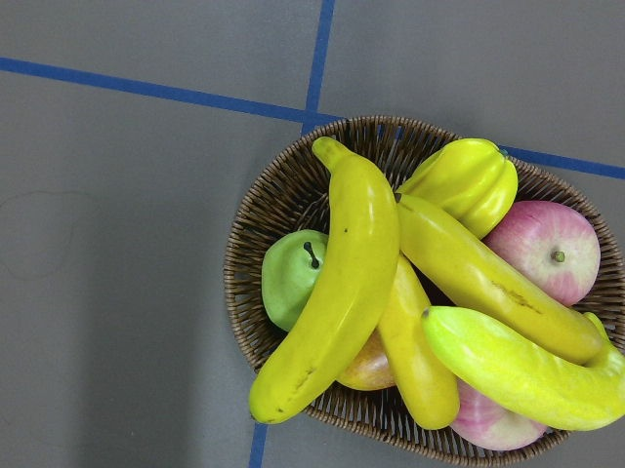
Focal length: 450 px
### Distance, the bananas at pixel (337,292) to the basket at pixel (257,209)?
~10.5 cm

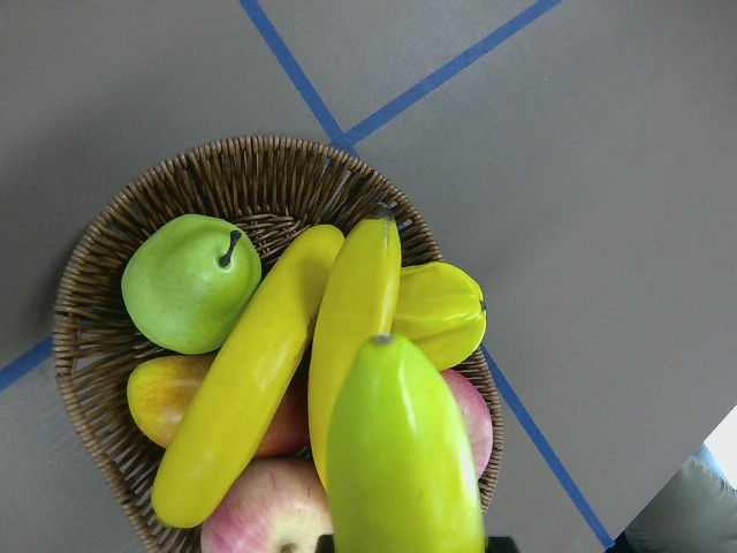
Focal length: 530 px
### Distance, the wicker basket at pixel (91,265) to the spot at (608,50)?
~41.3 cm

